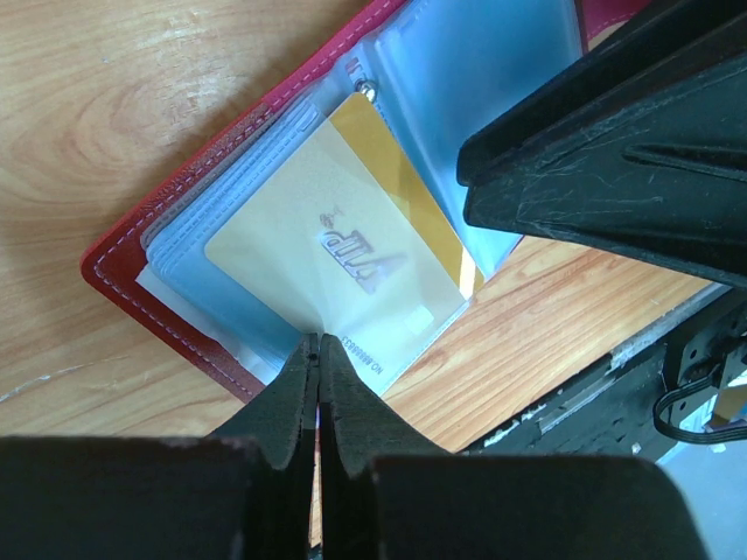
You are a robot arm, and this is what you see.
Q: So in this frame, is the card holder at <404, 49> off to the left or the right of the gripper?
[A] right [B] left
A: A
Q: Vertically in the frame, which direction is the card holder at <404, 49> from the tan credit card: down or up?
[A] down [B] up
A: B
